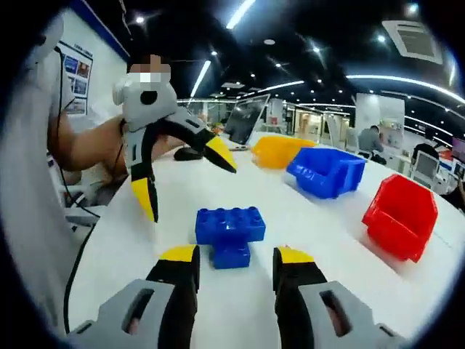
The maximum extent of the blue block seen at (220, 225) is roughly 64mm.
